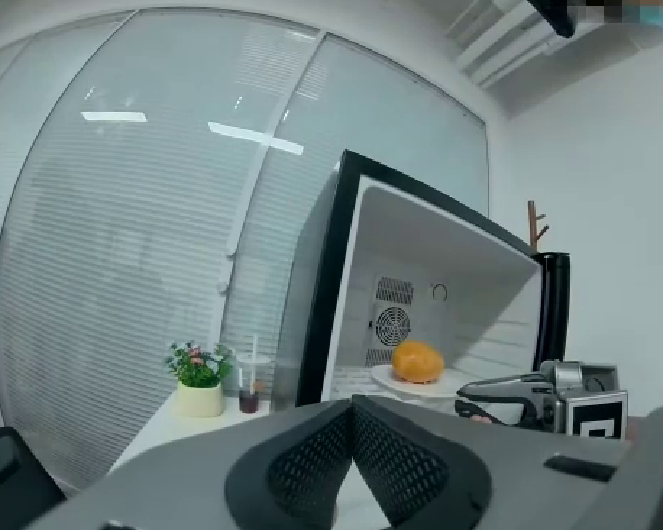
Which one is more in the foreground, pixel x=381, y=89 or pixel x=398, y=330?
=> Pixel x=398, y=330.
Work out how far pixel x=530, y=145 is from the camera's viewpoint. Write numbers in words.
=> Ninety-seven centimetres.
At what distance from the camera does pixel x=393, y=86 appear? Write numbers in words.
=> Ninety centimetres.
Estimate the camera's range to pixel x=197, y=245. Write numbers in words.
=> Sixty-one centimetres.
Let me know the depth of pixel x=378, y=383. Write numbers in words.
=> Twenty-eight centimetres.
